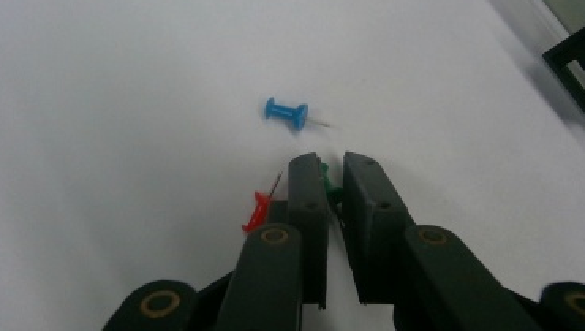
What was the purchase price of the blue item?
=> The photo cannot show that.
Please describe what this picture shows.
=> A dark robotic gripper is positioned over a white surface on which blue, red and green push pins lie, with part of a dark object visible at the upper right.
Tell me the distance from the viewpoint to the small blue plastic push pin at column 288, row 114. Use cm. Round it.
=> 11 centimeters.
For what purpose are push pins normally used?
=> Fastening papers to a board.
